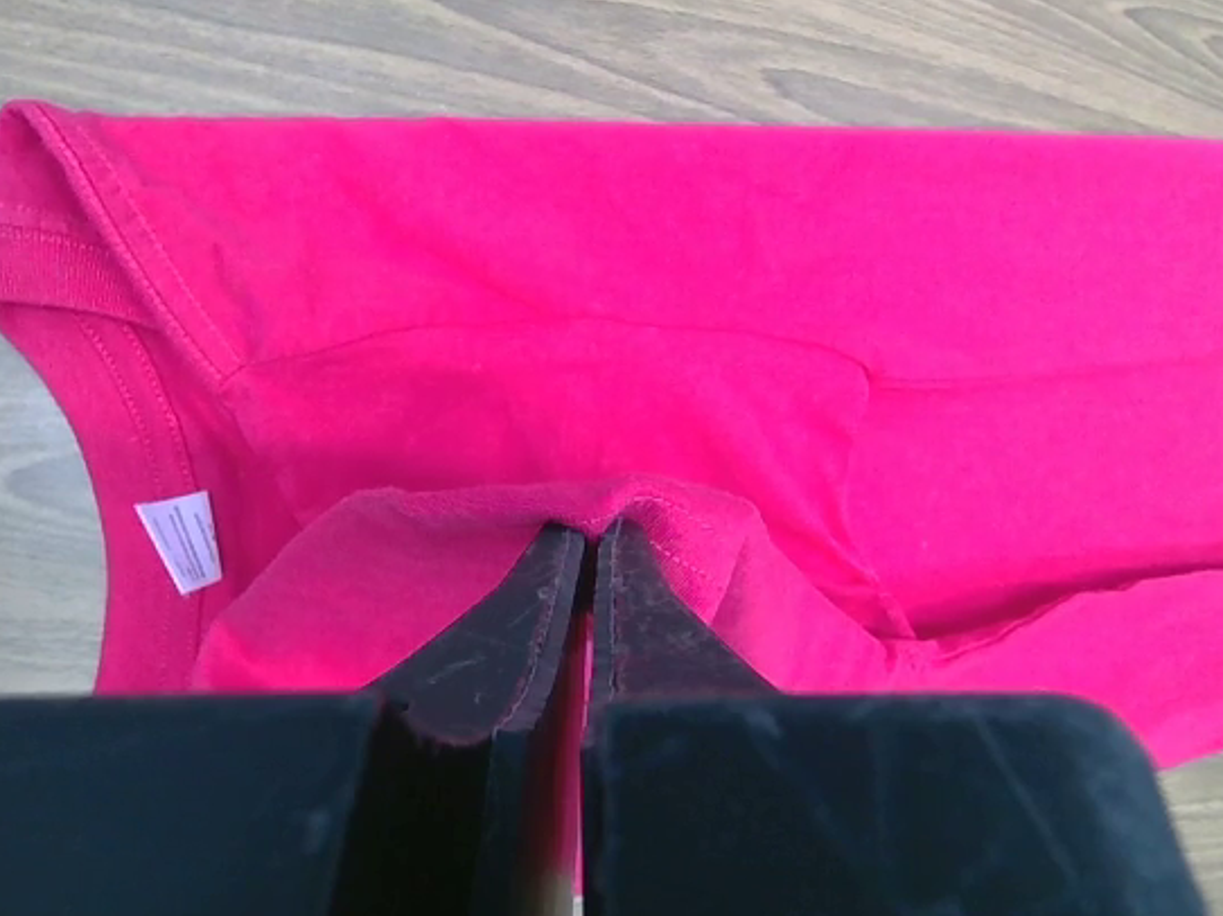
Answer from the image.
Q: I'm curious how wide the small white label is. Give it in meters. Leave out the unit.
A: 0.017
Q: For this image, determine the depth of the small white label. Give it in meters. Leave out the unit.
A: 0.241
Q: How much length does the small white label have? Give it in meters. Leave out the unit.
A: 0.026
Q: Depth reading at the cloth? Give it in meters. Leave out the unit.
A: 0.332
